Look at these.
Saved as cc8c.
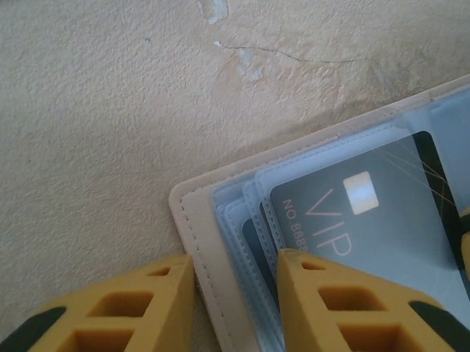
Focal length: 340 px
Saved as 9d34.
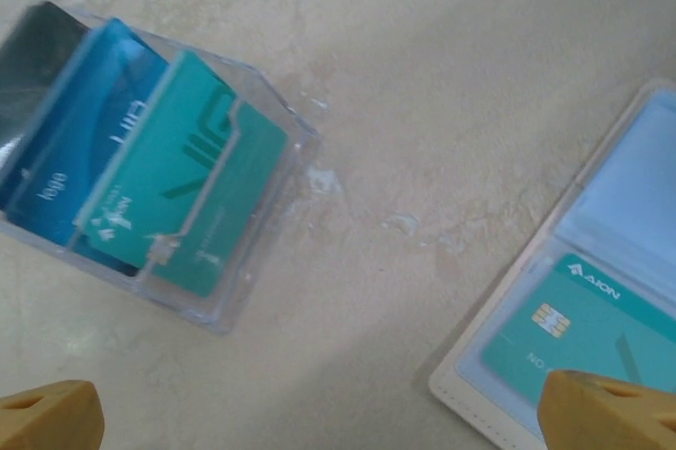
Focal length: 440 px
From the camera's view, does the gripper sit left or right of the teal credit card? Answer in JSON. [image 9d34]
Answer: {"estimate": "right"}
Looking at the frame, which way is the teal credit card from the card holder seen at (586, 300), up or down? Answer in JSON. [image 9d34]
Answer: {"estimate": "up"}
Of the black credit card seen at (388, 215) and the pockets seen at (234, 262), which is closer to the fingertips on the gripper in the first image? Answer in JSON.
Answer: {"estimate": "pockets"}
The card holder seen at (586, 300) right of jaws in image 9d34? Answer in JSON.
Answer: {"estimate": true}
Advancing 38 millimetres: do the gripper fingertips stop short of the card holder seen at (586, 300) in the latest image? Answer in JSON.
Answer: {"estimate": true}
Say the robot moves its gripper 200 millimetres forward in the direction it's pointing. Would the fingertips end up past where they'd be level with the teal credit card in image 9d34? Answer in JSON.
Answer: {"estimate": true}
